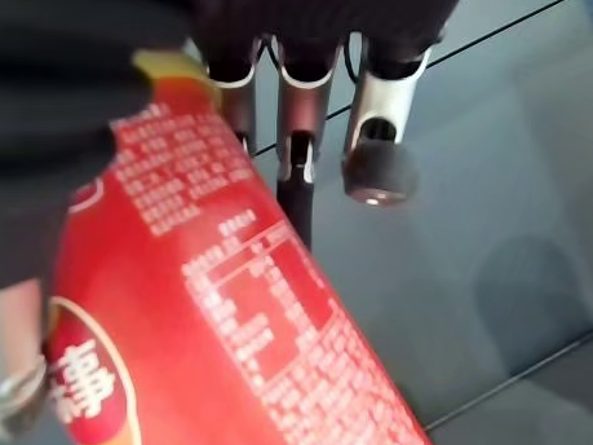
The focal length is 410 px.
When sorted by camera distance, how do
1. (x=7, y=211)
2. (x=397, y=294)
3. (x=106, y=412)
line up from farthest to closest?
(x=397, y=294) → (x=106, y=412) → (x=7, y=211)

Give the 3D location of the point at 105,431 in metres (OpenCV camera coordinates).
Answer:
(-0.039, 0.042, 0.078)

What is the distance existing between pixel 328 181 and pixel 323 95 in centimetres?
17.0

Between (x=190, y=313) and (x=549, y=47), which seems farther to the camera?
(x=549, y=47)

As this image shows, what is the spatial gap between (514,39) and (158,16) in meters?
0.354

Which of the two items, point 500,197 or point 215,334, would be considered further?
point 500,197

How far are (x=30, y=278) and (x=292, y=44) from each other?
98mm

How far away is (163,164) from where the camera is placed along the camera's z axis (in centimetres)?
8.6

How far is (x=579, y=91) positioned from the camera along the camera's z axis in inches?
13.58

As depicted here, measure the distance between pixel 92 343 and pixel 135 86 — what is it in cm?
5.2

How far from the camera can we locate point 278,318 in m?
0.087

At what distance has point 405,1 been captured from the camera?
72mm

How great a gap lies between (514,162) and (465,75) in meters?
0.077

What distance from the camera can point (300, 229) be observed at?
0.173 meters

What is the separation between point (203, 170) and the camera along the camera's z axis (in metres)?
0.091

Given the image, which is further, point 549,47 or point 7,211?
point 549,47

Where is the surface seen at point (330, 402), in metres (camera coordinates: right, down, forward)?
(0.007, 0.039, 0.088)

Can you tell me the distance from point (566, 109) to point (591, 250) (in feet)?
0.378

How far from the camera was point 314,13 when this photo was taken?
0.238 feet

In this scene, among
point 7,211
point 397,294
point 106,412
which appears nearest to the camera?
point 7,211

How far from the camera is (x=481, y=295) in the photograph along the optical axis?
0.336 m

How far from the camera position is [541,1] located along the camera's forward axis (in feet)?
1.100

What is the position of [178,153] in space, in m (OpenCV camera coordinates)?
(-0.026, -0.015, 0.089)
